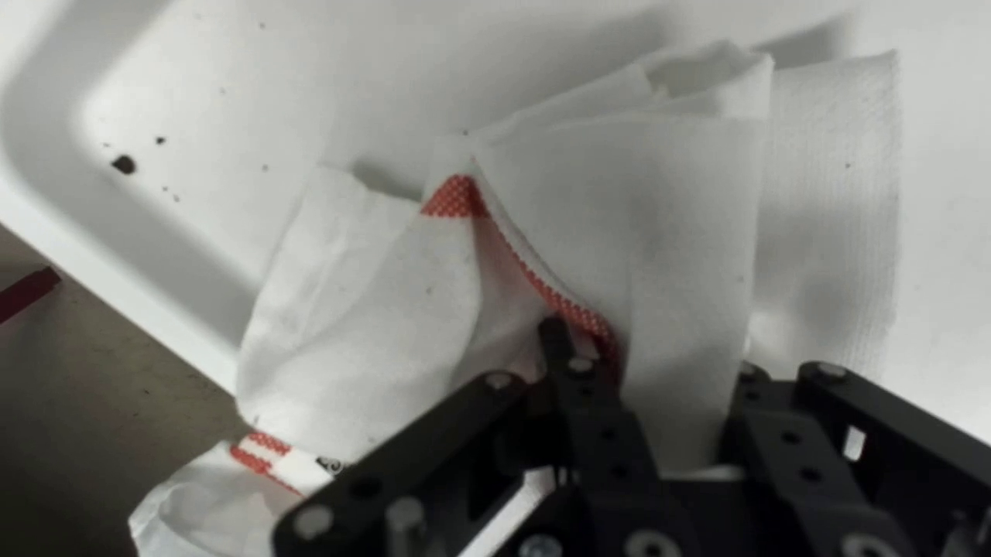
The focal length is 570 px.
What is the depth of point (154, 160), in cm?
16.0
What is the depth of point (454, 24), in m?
0.148
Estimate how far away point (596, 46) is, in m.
0.151
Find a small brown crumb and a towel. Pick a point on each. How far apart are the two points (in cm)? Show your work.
Small brown crumb: pixel (125, 165), depth ≈ 16.0 cm
Towel: pixel (666, 210), depth ≈ 12.6 cm
Gap in the image plane ≈ 14.3 cm
Depth gap = 16.0 − 12.6 = 3.4 cm
Total distance = √(gap in the image plane² + depth gap²) = √(14.3² + 3.4²) = 14.7 cm
